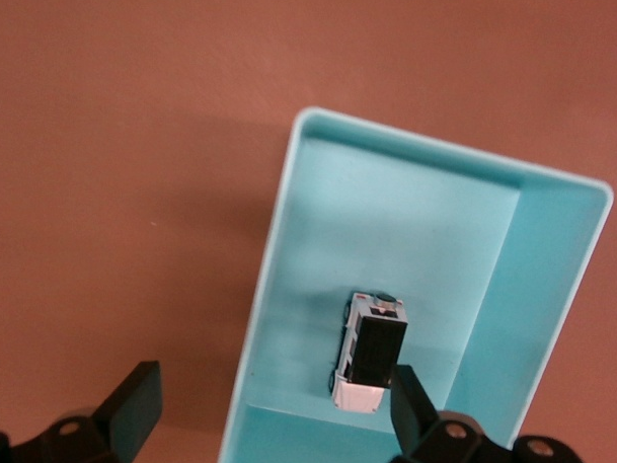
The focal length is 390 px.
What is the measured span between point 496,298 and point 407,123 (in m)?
0.19

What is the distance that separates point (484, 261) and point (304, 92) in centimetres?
24.6

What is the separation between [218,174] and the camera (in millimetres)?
372

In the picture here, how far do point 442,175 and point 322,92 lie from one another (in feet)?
0.46

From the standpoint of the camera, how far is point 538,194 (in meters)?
0.36

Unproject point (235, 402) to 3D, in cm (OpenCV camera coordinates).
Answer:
(-5.8, 13.7, 31.1)

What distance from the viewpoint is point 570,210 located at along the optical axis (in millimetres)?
314

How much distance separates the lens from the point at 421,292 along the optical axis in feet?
1.32

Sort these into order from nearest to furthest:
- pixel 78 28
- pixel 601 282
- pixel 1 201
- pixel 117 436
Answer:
1. pixel 117 436
2. pixel 78 28
3. pixel 1 201
4. pixel 601 282

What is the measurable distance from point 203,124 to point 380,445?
1.241 ft

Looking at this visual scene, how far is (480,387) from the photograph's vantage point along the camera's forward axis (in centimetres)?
38.1

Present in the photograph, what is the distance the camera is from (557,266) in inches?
12.49

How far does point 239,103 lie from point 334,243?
16.0 cm

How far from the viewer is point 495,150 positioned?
377 millimetres

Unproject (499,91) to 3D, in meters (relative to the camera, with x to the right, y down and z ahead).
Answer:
(0.179, -0.131, 0.366)

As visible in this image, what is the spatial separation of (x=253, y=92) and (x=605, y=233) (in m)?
0.38

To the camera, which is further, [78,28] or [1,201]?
[1,201]

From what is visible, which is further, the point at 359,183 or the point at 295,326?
the point at 295,326

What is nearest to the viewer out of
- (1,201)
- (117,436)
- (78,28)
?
(117,436)

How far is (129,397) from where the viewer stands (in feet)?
0.40

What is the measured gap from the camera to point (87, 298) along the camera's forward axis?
1.287ft

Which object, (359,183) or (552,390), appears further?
(552,390)

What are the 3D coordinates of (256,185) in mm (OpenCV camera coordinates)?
(-49, -44, 375)
